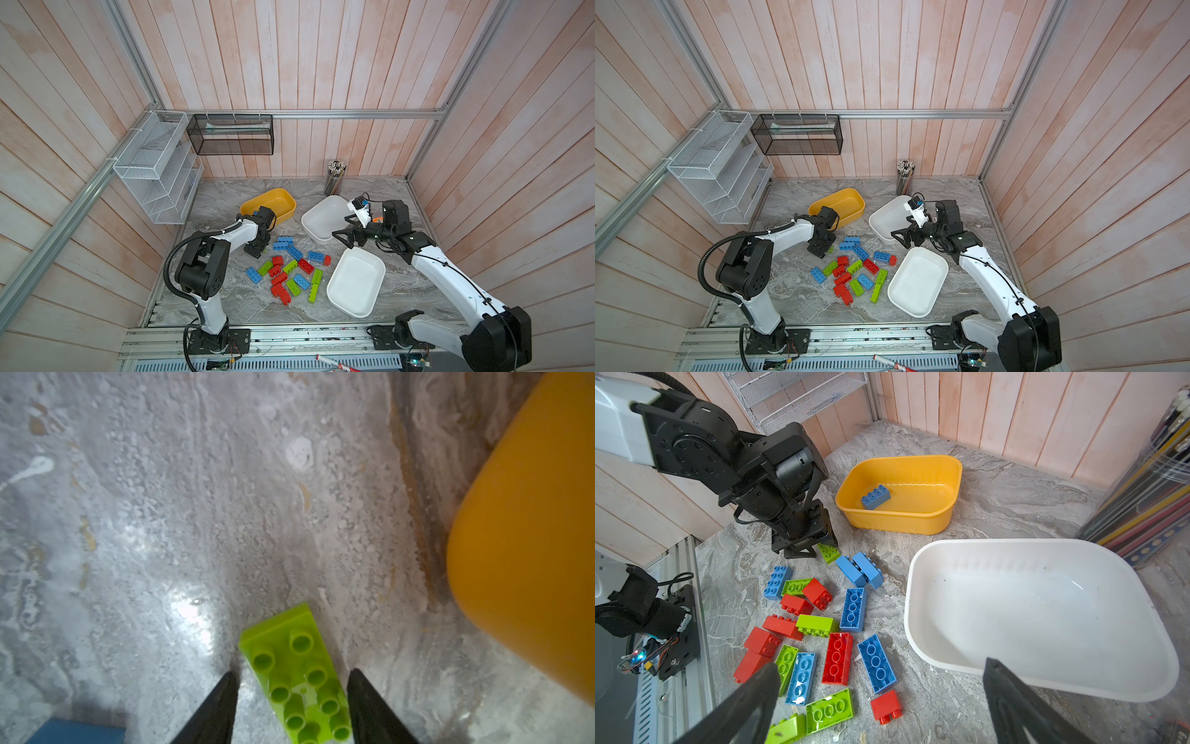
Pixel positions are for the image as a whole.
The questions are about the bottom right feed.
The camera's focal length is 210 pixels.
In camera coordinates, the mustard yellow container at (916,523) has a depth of 373 mm.
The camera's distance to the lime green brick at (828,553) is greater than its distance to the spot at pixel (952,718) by 187 mm.
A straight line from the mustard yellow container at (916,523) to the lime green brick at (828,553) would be 188 mm long.
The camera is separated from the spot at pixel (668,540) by 620 mm.
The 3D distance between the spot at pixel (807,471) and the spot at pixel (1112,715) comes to 423 mm.
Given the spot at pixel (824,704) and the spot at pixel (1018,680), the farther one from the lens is the spot at pixel (824,704).
